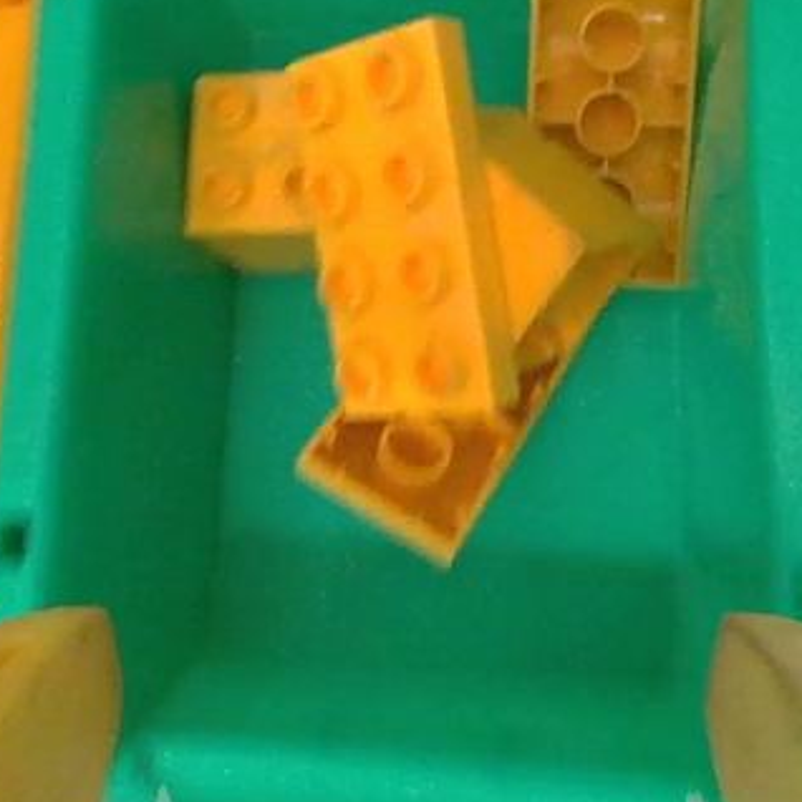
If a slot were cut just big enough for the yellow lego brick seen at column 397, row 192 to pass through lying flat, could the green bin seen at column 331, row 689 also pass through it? No.
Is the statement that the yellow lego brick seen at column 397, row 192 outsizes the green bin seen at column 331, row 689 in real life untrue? Yes.
